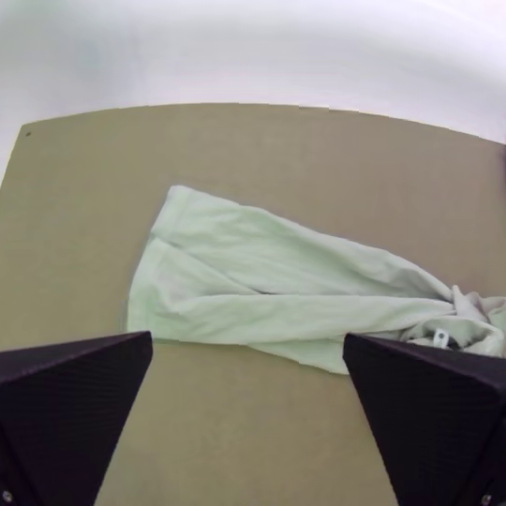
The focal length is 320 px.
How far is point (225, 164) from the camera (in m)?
0.41
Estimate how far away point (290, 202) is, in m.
0.40
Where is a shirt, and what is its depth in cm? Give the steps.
Location: (269, 271)
Endpoints: (303, 364), (340, 238)
Apparent size = √((340 − 303)² + (364 − 238)²) = 131 px
Actual size ≈ 15.3 cm
Depth = focal length × actual size ÷ apparent size = 320 × 15.3 ÷ 131 = 37.4 cm
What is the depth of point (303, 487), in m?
0.29
